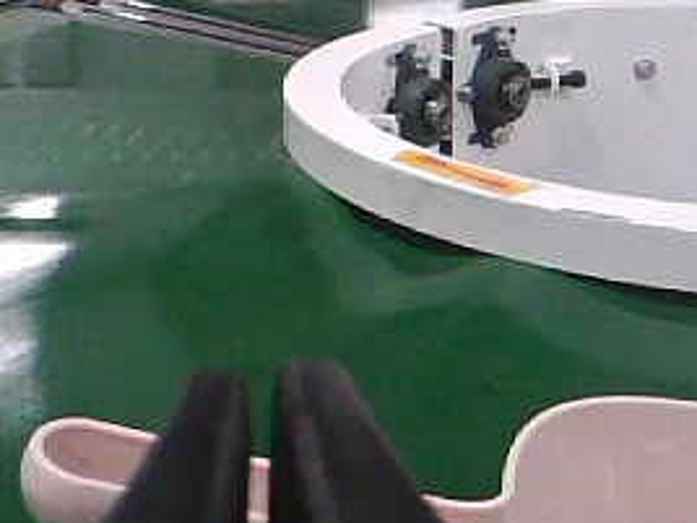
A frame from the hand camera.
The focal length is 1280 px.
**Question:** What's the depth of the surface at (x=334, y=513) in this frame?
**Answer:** Somewhere near 9.0 cm.

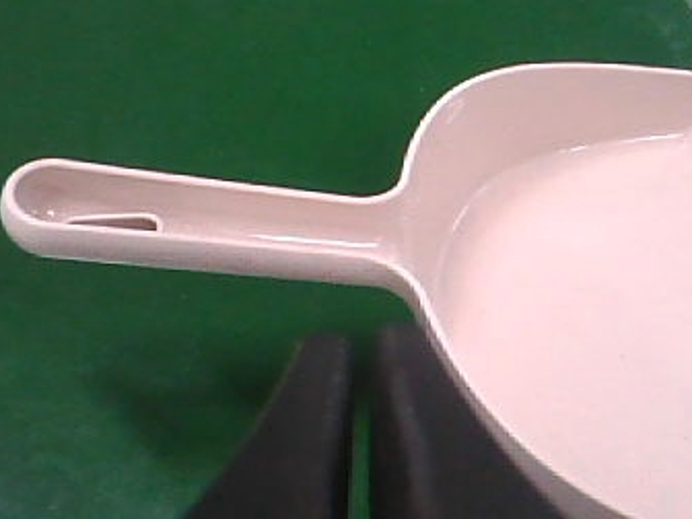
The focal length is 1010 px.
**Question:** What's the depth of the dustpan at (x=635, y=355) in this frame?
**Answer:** Somewhere near 36.9 cm.

